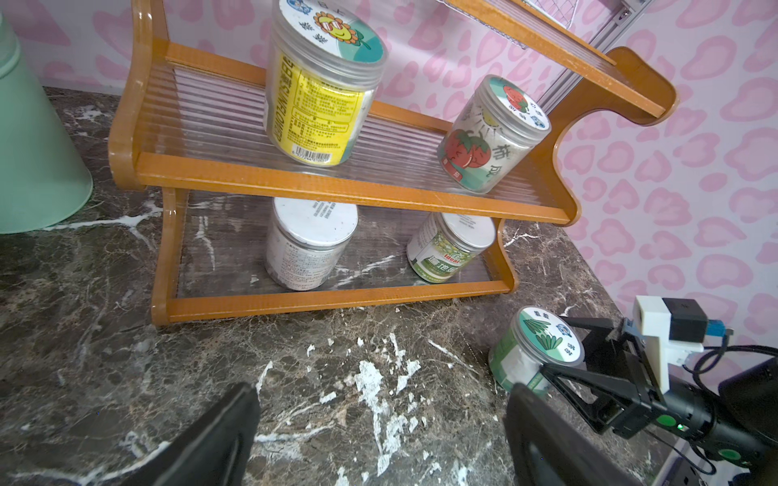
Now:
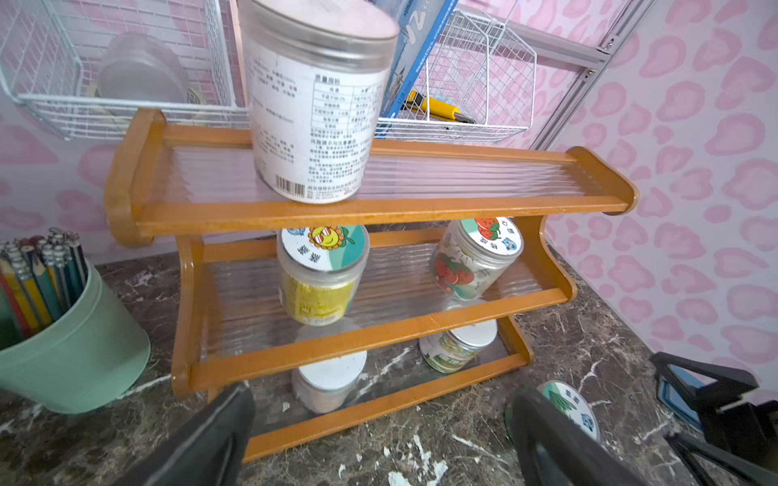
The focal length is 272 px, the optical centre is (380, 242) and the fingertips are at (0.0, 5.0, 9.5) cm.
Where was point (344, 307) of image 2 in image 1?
[342, 148]
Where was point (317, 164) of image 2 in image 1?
out of view
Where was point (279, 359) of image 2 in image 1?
[256, 178]
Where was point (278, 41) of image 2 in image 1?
out of view
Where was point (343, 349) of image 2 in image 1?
[335, 192]
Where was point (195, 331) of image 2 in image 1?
[147, 122]
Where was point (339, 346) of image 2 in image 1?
[331, 188]
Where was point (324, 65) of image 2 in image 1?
out of view
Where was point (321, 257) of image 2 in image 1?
[328, 41]
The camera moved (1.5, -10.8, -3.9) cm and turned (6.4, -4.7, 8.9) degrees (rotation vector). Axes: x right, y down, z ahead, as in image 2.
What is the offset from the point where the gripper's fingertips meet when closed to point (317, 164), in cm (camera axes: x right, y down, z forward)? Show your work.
Match in image 1: out of view, so can't triangulate
Estimated depth ≈ 16.8 cm
Right of the camera ≈ -3.9 cm
Down from the camera ≈ -4.5 cm
From the fingertips = (right, down, depth) - fingertips = (-3.9, -4.5, 16.8) - (0.0, 5.0, 9.5) = (-3.9, -9.5, 7.3) cm
Would closing now pinch that exact spot? no
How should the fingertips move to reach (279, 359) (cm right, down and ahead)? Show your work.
Match in image 1: (256, 178)
Lens distortion: small, but non-square pixels can throw off triangulation
Estimated depth ≈ 24.9 cm
Right of the camera ≈ -9.2 cm
Down from the camera ≈ 10.0 cm
From the fingertips = (right, down, depth) - fingertips = (-9.2, 10.0, 24.9) - (0.0, 5.0, 9.5) = (-9.2, 5.0, 15.4) cm
Would closing now pinch that exact spot? no
